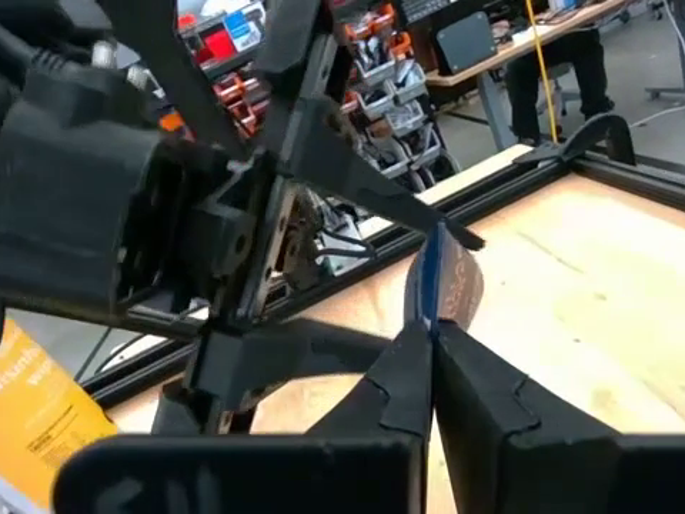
From where the picture was taken, the spot at x=122, y=416 is about 572 mm away.
In this photo, of the spot at x=231, y=182 and the spot at x=635, y=319, the one closer to the camera is the spot at x=231, y=182.
Given the spot at x=57, y=439 and the spot at x=510, y=387, the farther one from the lens is the spot at x=57, y=439.
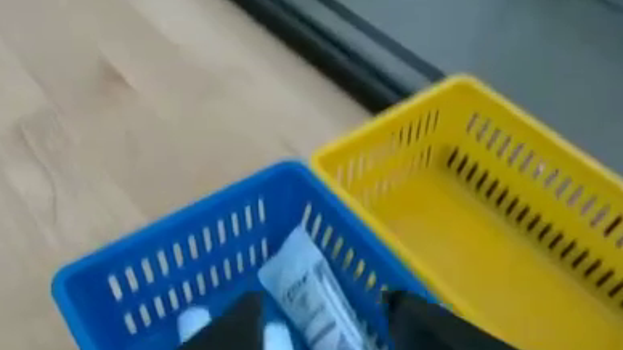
From where the picture was taken, the spot at x=323, y=312 is about 213 mm away.
In this photo, of the spot at x=119, y=60 and the spot at x=65, y=129, the one closer to the camera is the spot at x=65, y=129.
Given the spot at x=525, y=95 and the spot at x=341, y=82, the farther one from the lens is the spot at x=525, y=95.
